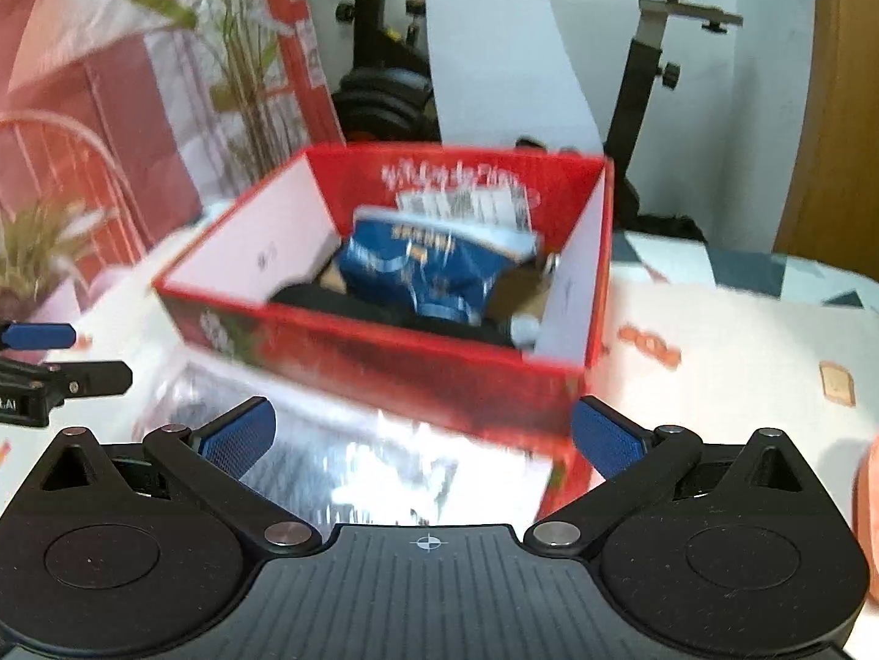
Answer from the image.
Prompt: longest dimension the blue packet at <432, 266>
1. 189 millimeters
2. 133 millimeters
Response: 2. 133 millimeters

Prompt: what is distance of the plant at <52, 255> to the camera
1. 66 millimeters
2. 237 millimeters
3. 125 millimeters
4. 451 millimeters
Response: 4. 451 millimeters

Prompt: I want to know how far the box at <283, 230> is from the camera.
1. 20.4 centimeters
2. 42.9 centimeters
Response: 2. 42.9 centimeters

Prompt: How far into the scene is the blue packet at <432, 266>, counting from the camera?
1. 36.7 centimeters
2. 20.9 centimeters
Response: 1. 36.7 centimeters

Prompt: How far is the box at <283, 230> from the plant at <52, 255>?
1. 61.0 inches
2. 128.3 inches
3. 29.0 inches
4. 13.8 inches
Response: 4. 13.8 inches

